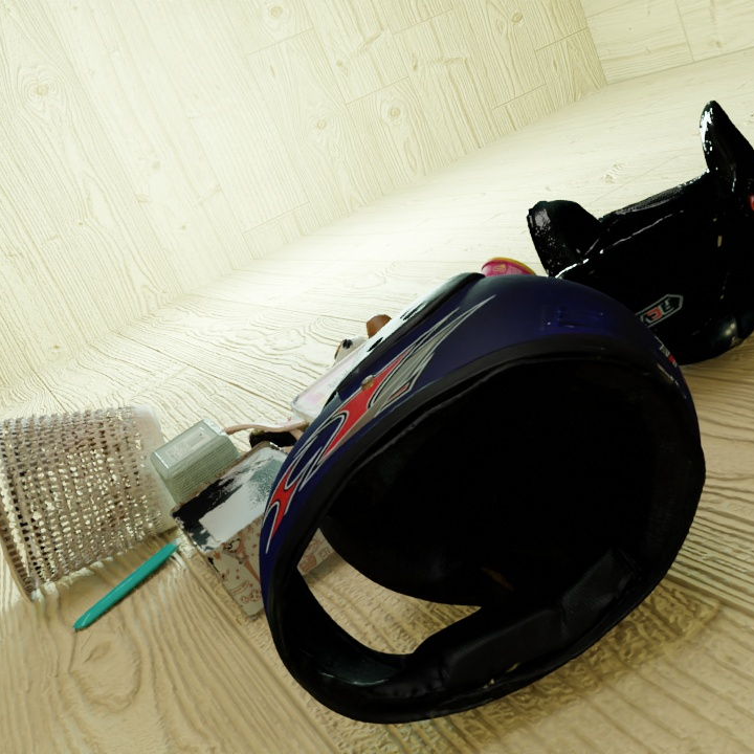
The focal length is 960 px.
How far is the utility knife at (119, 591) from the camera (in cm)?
103.6
